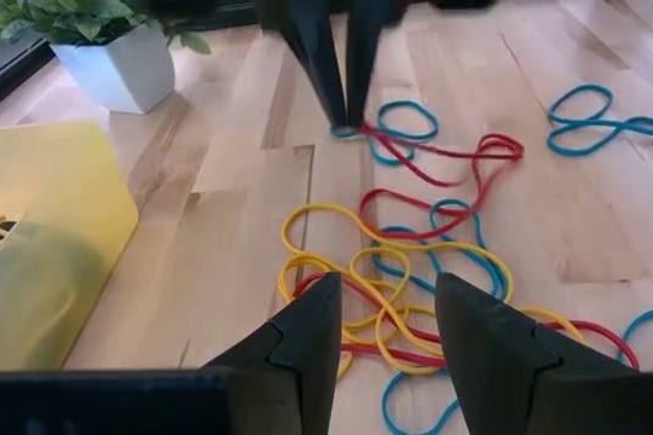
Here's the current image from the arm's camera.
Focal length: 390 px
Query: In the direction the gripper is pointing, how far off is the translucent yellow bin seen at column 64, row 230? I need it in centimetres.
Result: The remaining forward travel before the fingers are even with the translucent yellow bin seen at column 64, row 230 is 8.4 centimetres.
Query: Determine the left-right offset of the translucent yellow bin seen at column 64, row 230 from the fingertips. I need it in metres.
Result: Seen from the wrist camera, the translucent yellow bin seen at column 64, row 230 is offset from the fingertips by 0.156 metres to the left.
